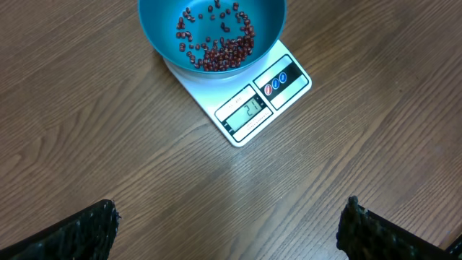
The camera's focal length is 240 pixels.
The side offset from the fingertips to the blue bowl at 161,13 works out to 90 millimeters to the left.
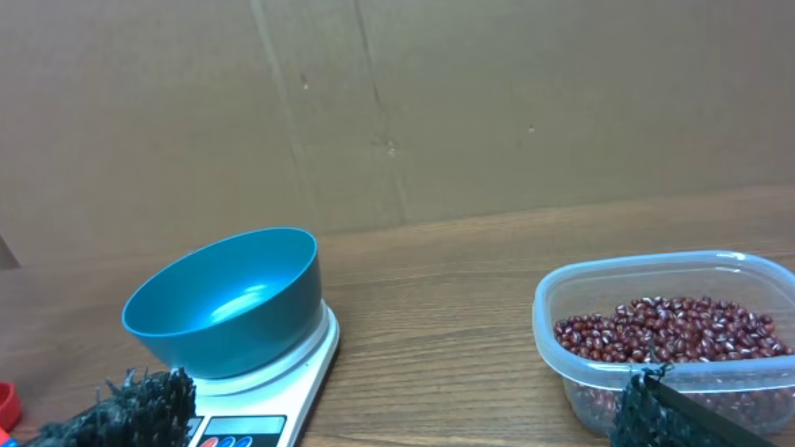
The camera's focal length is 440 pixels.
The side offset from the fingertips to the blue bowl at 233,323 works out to 127 millimeters to the left.
